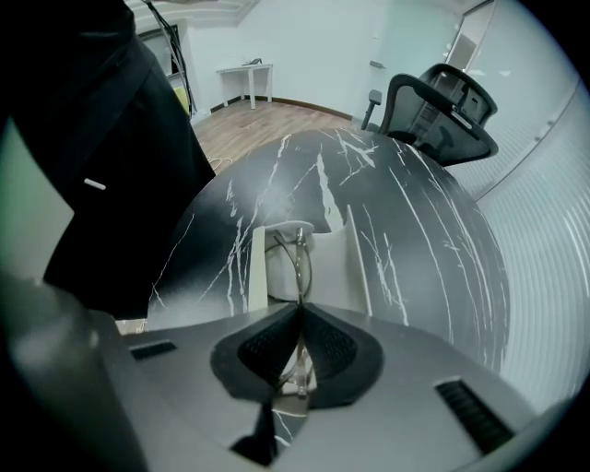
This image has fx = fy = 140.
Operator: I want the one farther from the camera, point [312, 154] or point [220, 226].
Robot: point [312, 154]
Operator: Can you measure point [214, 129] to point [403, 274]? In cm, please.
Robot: 215.2 centimetres
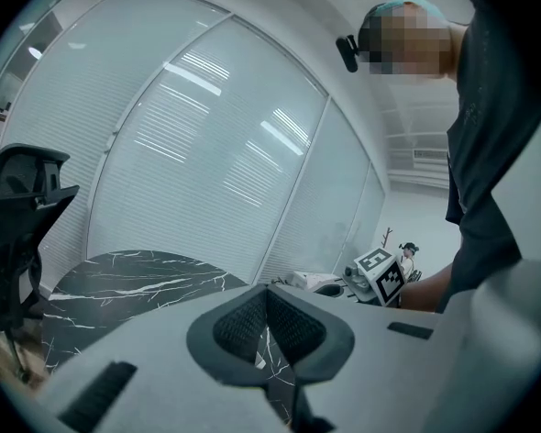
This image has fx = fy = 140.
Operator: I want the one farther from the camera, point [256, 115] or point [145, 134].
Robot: point [256, 115]
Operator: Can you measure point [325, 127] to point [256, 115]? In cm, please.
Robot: 68.0 centimetres
